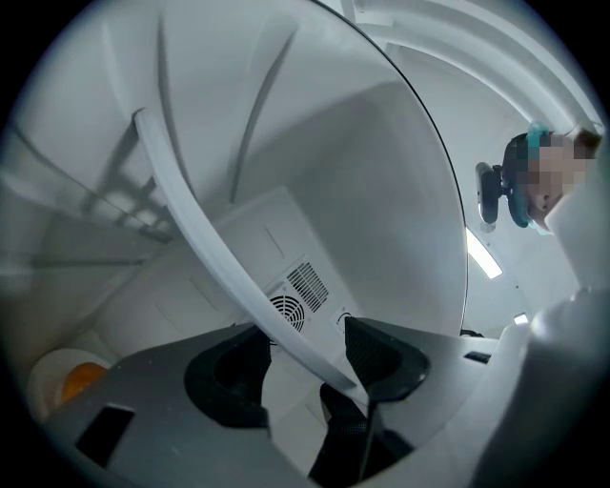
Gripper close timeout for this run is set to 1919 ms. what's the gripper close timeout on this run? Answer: It's set to 1919 ms.
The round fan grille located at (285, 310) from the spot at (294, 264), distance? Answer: 7 cm.
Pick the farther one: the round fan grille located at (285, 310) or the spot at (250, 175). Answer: The round fan grille located at (285, 310).
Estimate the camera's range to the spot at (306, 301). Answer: 24 cm.
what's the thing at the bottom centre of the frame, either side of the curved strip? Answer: black gripper jaws
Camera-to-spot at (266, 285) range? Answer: 20 cm.
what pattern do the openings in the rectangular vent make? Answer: rows of narrow parallel slots
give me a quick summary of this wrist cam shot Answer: A fisheye view of a gripper at a curved pale strip inside a white, fridge-like compartment, with a person wearing something on their head off to the right.
